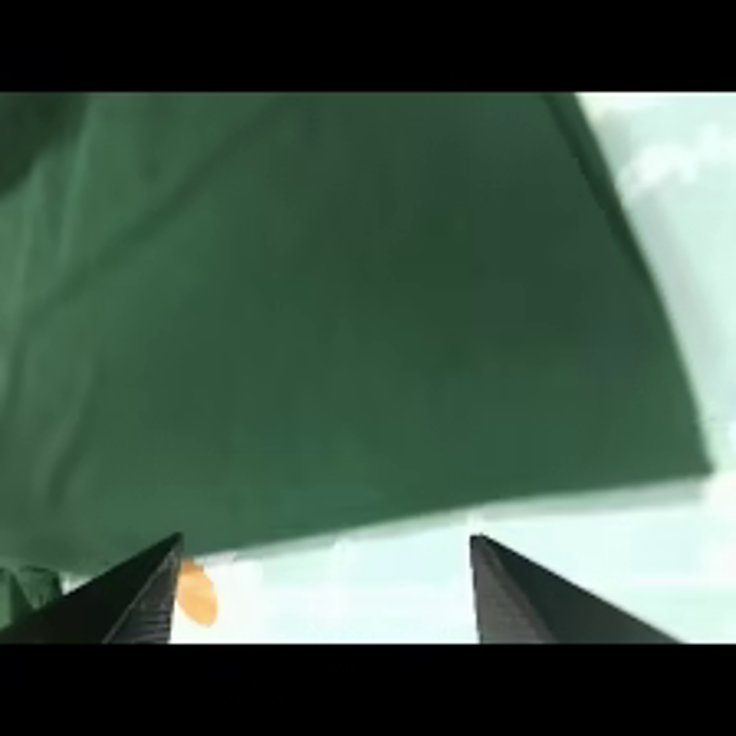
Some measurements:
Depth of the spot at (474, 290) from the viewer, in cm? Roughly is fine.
24
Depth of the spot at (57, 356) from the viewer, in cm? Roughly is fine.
42
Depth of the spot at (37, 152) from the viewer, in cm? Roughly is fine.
37
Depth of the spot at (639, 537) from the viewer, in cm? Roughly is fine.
23
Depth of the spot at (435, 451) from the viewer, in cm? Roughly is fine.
27
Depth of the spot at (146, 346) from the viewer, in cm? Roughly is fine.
36
